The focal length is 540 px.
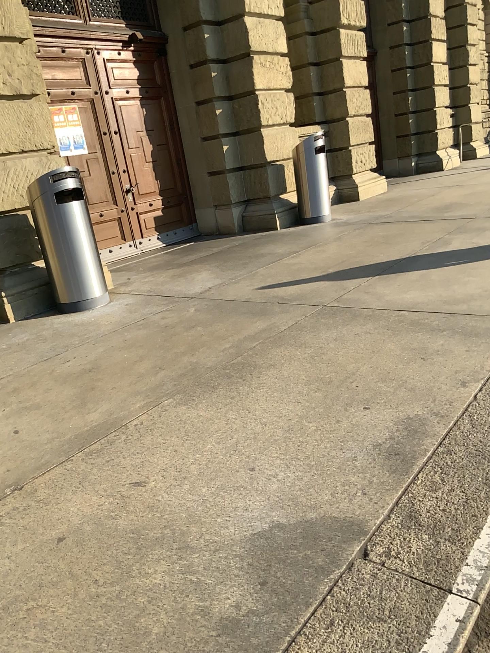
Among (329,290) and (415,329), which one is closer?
(415,329)

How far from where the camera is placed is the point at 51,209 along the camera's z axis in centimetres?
482

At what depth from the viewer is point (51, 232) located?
15.9 feet

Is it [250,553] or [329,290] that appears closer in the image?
[250,553]

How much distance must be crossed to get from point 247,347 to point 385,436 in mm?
1325

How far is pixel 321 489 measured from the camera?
192cm

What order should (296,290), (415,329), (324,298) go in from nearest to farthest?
(415,329) → (324,298) → (296,290)

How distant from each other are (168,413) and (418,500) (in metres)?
1.31

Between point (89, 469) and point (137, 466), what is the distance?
223mm

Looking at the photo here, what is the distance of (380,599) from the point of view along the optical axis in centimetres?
142

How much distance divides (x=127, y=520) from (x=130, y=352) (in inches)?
70.0

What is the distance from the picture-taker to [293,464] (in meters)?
2.09

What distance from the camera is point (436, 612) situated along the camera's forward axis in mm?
1365

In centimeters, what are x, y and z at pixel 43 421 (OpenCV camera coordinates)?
(-104, 53, 281)

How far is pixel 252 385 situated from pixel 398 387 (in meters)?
0.74

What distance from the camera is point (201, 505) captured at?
1.93 m

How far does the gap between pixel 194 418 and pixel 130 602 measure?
1.08 meters

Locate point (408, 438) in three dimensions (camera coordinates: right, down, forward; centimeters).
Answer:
(65, 47, 214)

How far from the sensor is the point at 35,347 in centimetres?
397

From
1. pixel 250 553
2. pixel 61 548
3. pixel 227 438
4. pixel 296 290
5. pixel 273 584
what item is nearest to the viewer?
pixel 273 584

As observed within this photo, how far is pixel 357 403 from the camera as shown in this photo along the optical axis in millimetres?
2484

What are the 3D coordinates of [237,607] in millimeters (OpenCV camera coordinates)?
(-18, 786, 1476)

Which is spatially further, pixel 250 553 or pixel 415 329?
pixel 415 329
